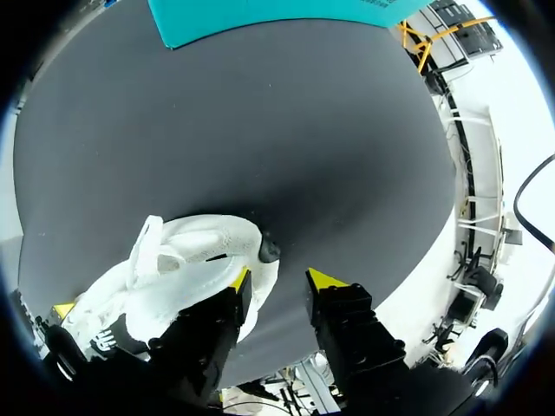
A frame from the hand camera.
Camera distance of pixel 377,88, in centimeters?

17.6 cm.

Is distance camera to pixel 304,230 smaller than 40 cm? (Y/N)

Y.

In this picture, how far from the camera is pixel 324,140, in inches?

6.5 in.

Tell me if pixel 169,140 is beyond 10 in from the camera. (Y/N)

N.

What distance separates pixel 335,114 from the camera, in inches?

6.5 in.

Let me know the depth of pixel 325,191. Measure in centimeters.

16.9 cm.

